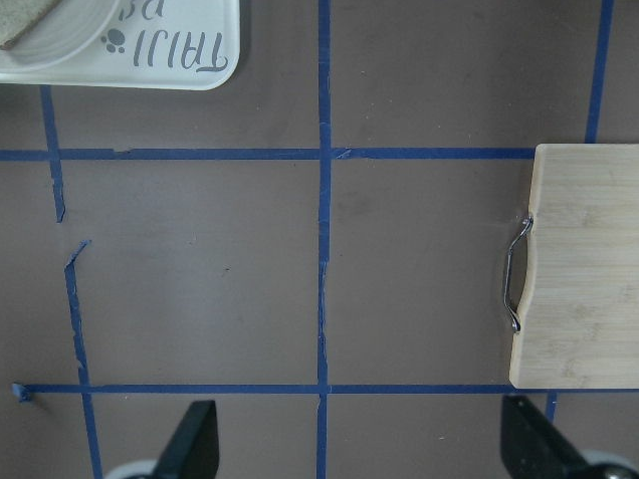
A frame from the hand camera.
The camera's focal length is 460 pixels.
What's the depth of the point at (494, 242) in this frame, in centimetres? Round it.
44 centimetres
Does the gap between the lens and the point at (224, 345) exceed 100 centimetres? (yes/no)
no
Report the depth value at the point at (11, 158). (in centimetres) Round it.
42 centimetres
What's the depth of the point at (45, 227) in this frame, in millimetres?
436 millimetres
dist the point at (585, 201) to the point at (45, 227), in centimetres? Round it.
49 centimetres
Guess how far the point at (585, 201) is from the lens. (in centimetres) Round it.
41 centimetres
